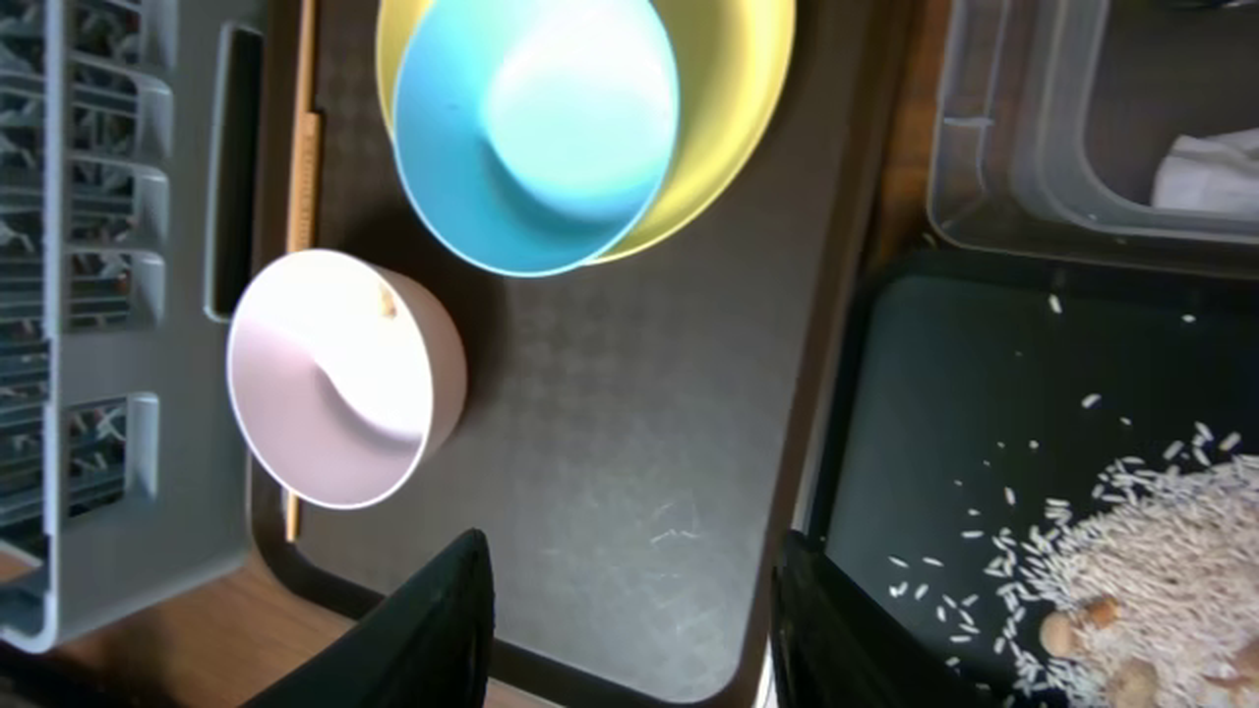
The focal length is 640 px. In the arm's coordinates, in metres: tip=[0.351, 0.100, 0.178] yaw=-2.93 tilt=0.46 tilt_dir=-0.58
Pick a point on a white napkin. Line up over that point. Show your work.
White napkin: at (1208, 170)
Spot straight below the gripper: (769, 389)
Error right in the picture ≈ 0.134 m
Error up in the picture ≈ 0.080 m
Picture right, in the arm's axes = (cos(yaw), sin(yaw)) = (cos(-2.93), sin(-2.93)) = (-0.978, -0.210)
Picture up, in the arm's axes = (-sin(yaw), cos(yaw)) = (0.210, -0.978)
Move = error right * picture right + error up * picture up = 0.134 * (-0.978, -0.210) + 0.080 * (0.210, -0.978) = (-0.114, -0.106) m
Goal = tip + move = (0.351, 0.100) + (-0.114, -0.106) = (0.237, -0.006) m
Distance to move = sqrt((-0.114)^2 + (-0.106)^2) = 0.156 m
Already lined up (within 0.02 m)? 0.156 >= 0.02, so no
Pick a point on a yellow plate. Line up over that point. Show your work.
Yellow plate: at (732, 36)
Spot straight below the gripper: (769, 389)
Error right in the picture ≈ -0.017 m
Error up in the picture ≈ 0.141 m
Picture right, in the arm's axes = (cos(yaw), sin(yaw)) = (cos(-2.93), sin(-2.93)) = (-0.978, -0.210)
Picture up, in the arm's axes = (-sin(yaw), cos(yaw)) = (0.210, -0.978)
Move = error right * picture right + error up * picture up = -0.017 * (-0.978, -0.210) + 0.141 * (0.210, -0.978) = (0.046, -0.134) m
Goal = tip + move = (0.351, 0.100) + (0.046, -0.134) = (0.397, -0.034) m
Distance to move = sqrt(0.046^2 + (-0.134)^2) = 0.142 m
Already lined up (within 0.02 m)? 0.142 >= 0.02, so no
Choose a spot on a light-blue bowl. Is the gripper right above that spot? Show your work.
Light-blue bowl: at (536, 91)
Spot straight below the gripper: (769, 389)
Error right in the picture ≈ -0.104 m
Error up in the picture ≈ 0.128 m
Picture right, in the arm's axes = (cos(yaw), sin(yaw)) = (cos(-2.93), sin(-2.93)) = (-0.978, -0.210)
Picture up, in the arm's axes = (-sin(yaw), cos(yaw)) = (0.210, -0.978)
Move = error right * picture right + error up * picture up = -0.104 * (-0.978, -0.210) + 0.128 * (0.210, -0.978) = (0.129, -0.103) m
Goal = tip + move = (0.351, 0.100) + (0.129, -0.103) = (0.480, -0.003) m
Distance to move = sqrt(0.129^2 + (-0.103)^2) = 0.165 m
Lined up (within 0.02 m)? 0.165 >= 0.02, so no
